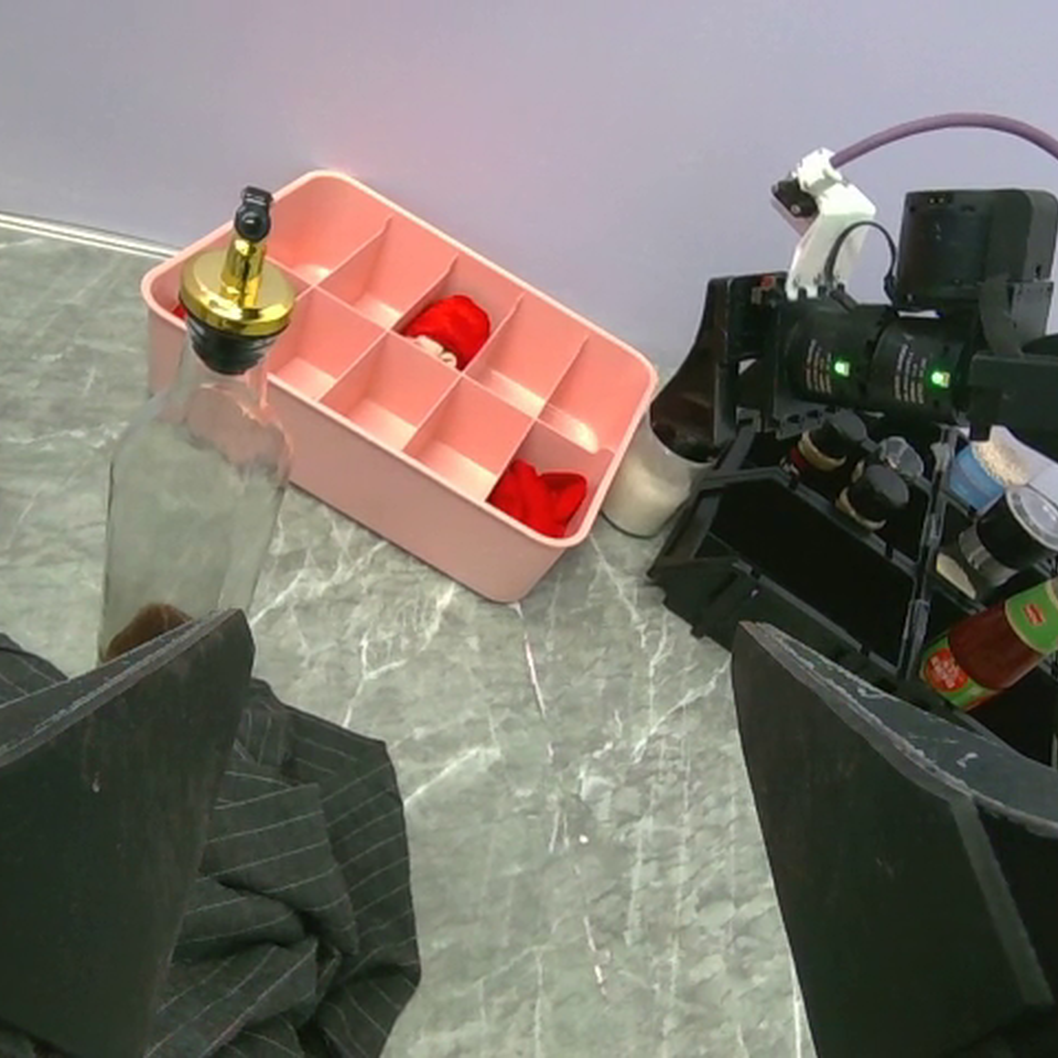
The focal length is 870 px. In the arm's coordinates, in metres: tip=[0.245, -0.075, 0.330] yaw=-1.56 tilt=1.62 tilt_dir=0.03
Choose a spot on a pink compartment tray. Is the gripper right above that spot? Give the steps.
Pink compartment tray: at (362, 446)
Going straight down, the gripper lands at: (257, 977)
Gap right in the picture ≈ 0.001 m
Gap up in the picture ≈ 0.295 m
Picture right, in the arm's axes = (cos(yaw), sin(yaw)) = (cos(-1.56), sin(-1.56)) = (0.011, -1.000)
Picture up, in the arm's axes = (-sin(yaw), cos(yaw)) = (1.000, 0.011)
Move = gap right × picture right + gap up × picture up = 0.001 × (0.011, -1.000) + 0.295 × (1.000, 0.011) = (0.295, 0.002) m
New position = tip + move = (0.245, -0.075) + (0.295, 0.002) = (0.540, -0.073) m
Distance to move = √(0.295² + 0.002²) = 0.295 m
Lined up (within 0.02 m)? 0.295 ≥ 0.02, so no
